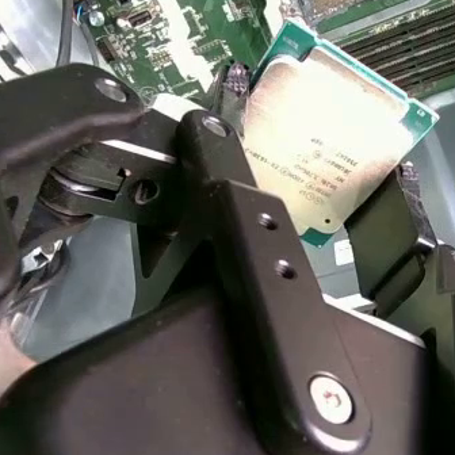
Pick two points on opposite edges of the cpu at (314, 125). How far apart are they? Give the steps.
True size ≈ 4.7 cm
Opposite edges: (255, 70), (379, 185)
Apparent size = √((379 - 255)² + (185 - 70)²) = 169 px
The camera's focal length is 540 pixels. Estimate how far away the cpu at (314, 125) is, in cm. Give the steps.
Distance = focal length · true size / apparent size = 540 · 4.7 / 169 = 15.0 cm
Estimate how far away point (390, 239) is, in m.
0.143
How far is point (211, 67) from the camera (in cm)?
30.7
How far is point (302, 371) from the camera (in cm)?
6.9
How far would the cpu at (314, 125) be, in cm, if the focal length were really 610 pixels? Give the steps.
Distance = focal length · true size / apparent size = 610 · 4.7 / 169 = 17.0 cm
